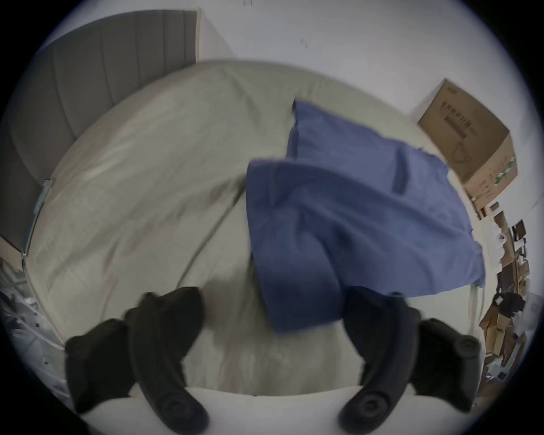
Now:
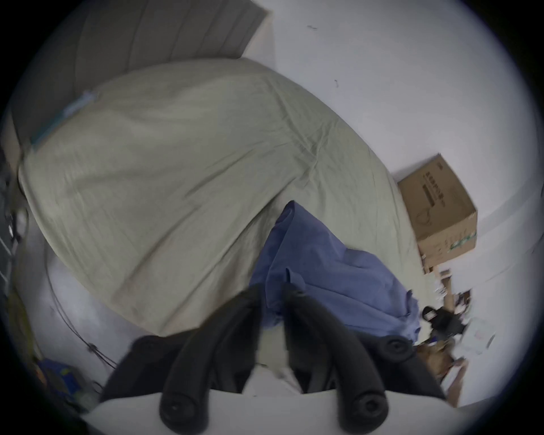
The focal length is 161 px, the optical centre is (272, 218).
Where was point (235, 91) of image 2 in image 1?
[173, 101]
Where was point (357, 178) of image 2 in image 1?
[370, 133]
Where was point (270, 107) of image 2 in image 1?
[219, 95]
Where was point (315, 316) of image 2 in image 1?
on the gripper
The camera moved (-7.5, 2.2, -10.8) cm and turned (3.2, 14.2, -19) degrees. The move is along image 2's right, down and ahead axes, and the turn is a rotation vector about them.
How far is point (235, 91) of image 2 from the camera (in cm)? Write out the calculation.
In image 1: (173, 101)
Lens distortion: too large to triangulate
Depth ≈ 30.1 cm
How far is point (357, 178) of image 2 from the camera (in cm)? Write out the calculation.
In image 1: (370, 133)
Lens distortion: too large to triangulate
Depth ≈ 42.6 cm
